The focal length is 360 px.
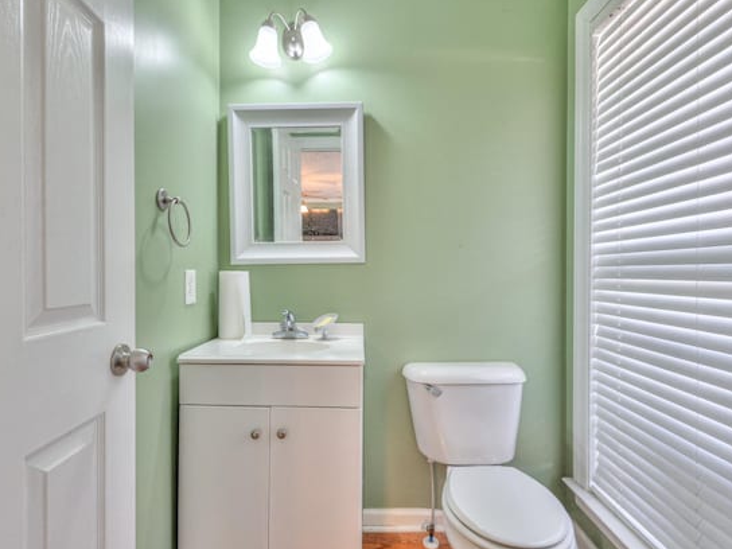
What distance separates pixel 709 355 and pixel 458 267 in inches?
32.0

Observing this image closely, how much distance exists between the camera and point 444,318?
1.55 meters

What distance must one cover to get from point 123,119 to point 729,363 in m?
1.43

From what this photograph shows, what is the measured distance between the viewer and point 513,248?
1.56m

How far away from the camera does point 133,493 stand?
0.77 m

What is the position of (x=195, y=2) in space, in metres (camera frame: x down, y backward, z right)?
(-1.00, -1.32, -0.63)

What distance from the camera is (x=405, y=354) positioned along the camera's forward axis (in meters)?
1.54

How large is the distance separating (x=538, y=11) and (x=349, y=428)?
180cm

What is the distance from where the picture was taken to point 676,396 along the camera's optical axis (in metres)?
1.00

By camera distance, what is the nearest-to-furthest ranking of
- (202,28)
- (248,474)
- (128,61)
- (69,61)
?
(69,61)
(128,61)
(248,474)
(202,28)

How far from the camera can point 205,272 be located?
4.63 feet

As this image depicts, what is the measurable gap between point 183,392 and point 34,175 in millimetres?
827

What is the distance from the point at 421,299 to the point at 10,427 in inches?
51.3

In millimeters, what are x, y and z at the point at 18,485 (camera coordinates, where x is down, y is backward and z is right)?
(291, -480, -481)

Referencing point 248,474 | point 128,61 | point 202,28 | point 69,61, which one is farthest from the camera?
point 202,28

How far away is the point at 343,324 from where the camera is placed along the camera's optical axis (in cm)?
154

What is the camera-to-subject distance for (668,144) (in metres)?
1.05

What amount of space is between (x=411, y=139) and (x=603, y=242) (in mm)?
829

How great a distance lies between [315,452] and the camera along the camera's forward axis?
1.15 m

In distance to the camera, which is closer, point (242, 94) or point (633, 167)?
point (633, 167)

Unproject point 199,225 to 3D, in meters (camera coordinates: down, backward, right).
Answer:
(-0.19, -1.37, -0.64)

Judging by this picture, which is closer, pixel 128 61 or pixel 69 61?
pixel 69 61
